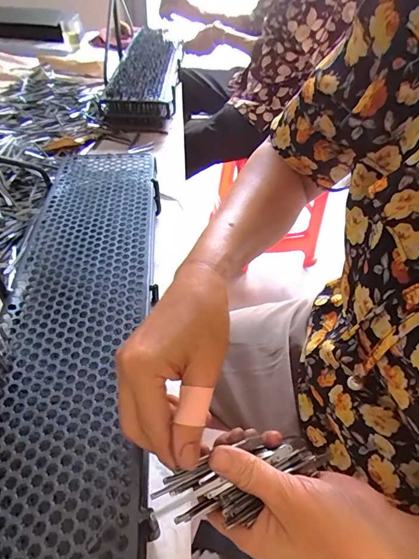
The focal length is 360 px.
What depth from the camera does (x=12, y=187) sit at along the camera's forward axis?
582mm

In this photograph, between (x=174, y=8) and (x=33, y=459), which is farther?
(x=174, y=8)

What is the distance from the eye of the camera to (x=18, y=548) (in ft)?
0.732

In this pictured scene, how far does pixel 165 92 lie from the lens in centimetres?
80.8

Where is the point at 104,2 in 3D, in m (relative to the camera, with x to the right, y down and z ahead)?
(-0.419, -1.099, 1.445)

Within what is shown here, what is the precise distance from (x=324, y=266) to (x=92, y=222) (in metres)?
1.103

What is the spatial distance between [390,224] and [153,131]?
66.6cm

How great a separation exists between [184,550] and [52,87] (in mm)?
1087

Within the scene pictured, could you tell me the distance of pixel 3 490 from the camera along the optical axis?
0.247 metres

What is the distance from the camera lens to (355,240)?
28.5cm

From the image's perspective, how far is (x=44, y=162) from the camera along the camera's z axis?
2.138 ft

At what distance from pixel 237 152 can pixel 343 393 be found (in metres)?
0.936

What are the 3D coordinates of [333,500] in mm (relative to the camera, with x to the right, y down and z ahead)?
(75, 134, 221)

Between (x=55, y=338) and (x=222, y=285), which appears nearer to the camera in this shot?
(x=222, y=285)

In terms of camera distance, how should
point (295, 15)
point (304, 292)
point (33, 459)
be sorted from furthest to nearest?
point (304, 292) > point (295, 15) > point (33, 459)

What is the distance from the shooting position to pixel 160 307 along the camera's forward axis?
24.3 centimetres

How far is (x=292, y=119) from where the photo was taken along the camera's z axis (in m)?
0.338

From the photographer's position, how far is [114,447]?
26.4 cm

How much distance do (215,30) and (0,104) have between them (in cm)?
59.6

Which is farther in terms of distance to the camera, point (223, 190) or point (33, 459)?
point (223, 190)

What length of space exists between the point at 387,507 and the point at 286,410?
17.0 cm

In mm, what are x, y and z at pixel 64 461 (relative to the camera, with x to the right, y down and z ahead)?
(-103, 130, 260)

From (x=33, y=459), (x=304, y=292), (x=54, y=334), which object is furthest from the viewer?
(x=304, y=292)
